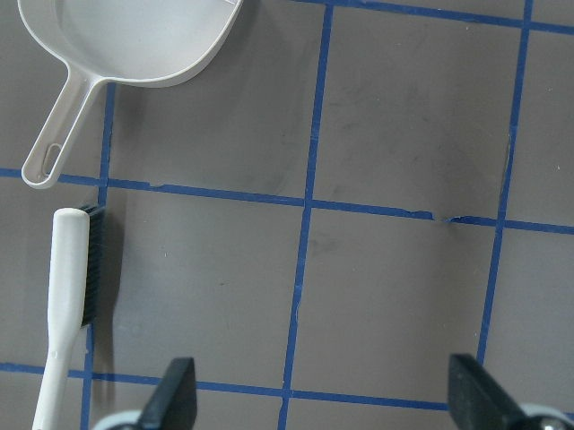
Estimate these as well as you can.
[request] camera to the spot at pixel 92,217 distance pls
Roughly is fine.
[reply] Approx. 48 cm
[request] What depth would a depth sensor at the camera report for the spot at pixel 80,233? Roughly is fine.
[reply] Approx. 44 cm
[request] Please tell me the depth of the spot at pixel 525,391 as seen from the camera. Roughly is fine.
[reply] Approx. 52 cm
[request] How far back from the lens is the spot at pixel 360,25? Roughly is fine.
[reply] Approx. 49 cm
